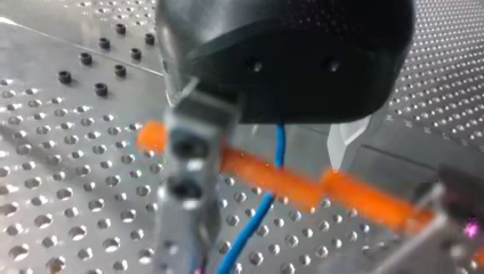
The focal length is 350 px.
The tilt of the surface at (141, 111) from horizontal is 0°.
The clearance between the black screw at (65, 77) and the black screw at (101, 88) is 20 millimetres.
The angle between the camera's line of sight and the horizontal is 43°.
